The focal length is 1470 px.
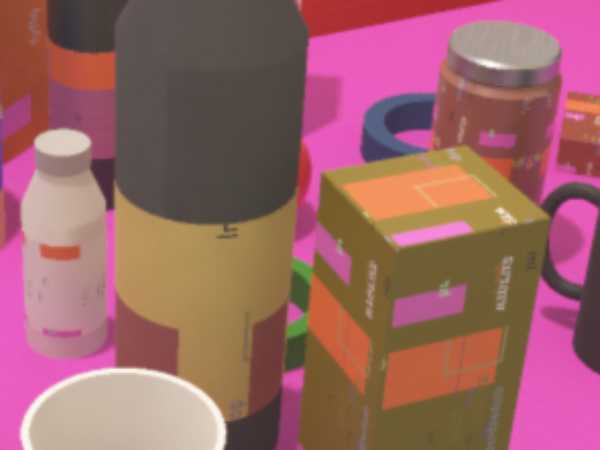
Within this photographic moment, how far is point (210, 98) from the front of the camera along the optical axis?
2.085 ft

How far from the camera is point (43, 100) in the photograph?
1.04 meters

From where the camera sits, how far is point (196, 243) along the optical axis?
0.67 metres

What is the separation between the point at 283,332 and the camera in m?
0.74

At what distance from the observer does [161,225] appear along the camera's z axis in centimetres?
67.3

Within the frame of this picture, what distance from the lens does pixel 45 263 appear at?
79.9cm

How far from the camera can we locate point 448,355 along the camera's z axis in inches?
25.14

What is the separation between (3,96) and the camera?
3.253 ft

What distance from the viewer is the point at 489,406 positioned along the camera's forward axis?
667 millimetres
